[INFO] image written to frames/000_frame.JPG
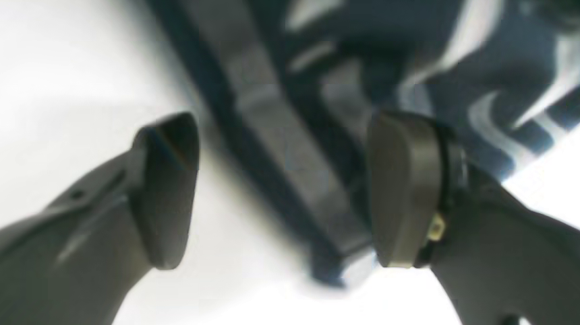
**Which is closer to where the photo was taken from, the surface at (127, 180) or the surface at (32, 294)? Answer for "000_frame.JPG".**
the surface at (32, 294)

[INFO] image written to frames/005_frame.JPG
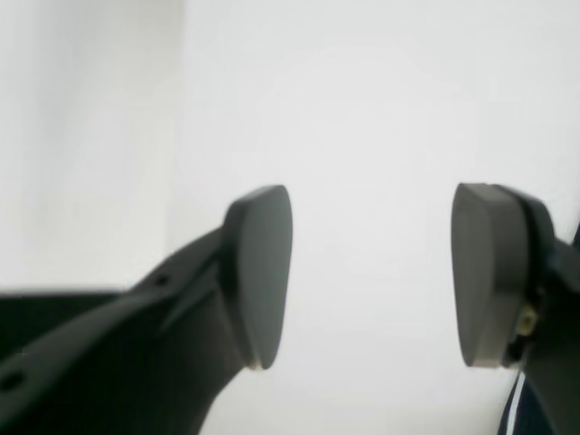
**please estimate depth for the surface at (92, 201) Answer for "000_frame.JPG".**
7.4 cm

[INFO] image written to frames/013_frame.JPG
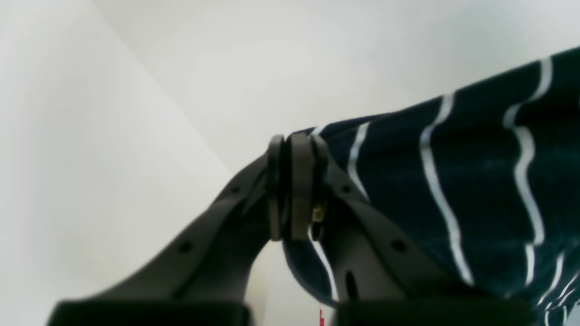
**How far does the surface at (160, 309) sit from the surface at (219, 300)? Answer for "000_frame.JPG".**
2.0 cm

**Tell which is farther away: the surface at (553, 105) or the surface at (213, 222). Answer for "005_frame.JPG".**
the surface at (213, 222)

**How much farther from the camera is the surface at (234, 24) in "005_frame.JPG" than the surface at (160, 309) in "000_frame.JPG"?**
21.0 cm

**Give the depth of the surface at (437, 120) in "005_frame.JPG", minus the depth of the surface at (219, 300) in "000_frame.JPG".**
11.2 cm

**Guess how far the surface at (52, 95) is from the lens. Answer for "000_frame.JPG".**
10.7 cm

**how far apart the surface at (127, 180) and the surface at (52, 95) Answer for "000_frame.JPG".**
4.8 cm

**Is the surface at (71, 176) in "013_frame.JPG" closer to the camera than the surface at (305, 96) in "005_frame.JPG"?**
nope

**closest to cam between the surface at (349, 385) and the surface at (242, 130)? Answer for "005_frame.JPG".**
the surface at (349, 385)

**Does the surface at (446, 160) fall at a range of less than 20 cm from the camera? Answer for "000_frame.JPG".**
yep

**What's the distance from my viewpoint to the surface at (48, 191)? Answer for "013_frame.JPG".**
38.5 cm

